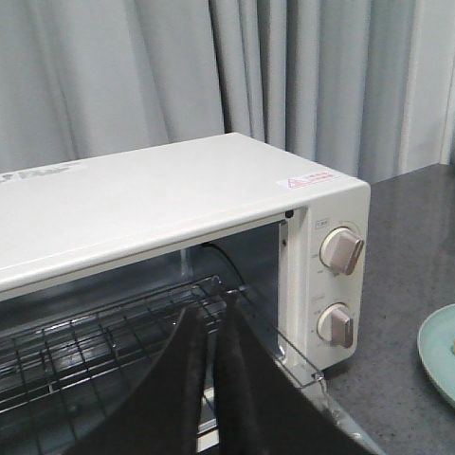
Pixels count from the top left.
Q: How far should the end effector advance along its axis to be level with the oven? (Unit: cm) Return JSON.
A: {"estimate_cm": 14.5}
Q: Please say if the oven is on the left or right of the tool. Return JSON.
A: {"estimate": "left"}
